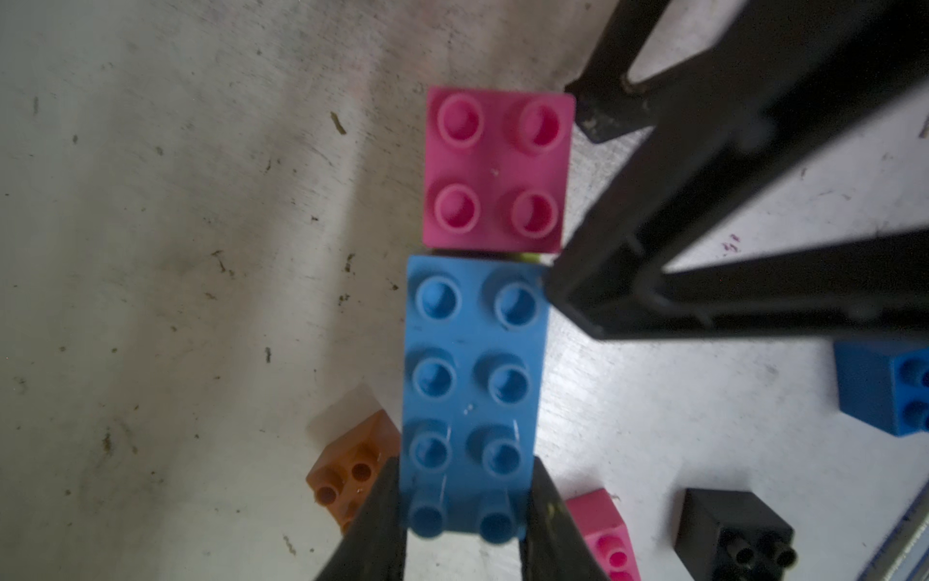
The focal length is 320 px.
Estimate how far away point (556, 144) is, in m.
0.07
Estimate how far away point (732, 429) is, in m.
0.14
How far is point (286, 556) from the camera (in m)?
0.15
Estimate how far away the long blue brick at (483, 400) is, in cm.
8.0
